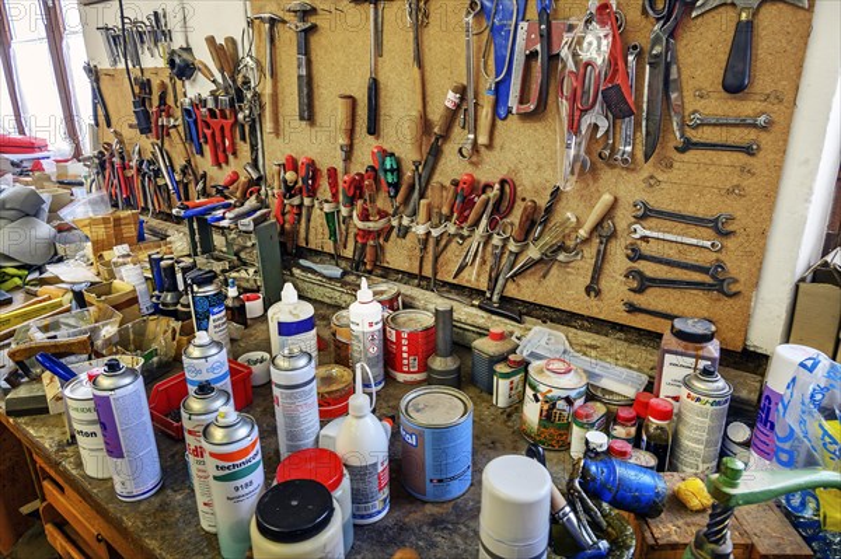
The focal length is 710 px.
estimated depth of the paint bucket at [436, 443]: 37.1 in
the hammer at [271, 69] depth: 63.0 in
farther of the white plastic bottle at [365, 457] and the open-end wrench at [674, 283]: The open-end wrench
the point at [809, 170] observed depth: 40.6 in
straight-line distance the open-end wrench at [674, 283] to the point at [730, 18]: 16.4 in
